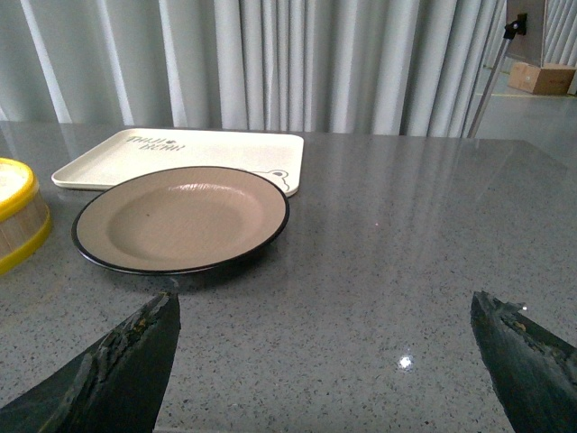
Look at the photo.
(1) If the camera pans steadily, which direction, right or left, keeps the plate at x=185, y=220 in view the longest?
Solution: left
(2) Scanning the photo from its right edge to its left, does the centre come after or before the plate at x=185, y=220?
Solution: before
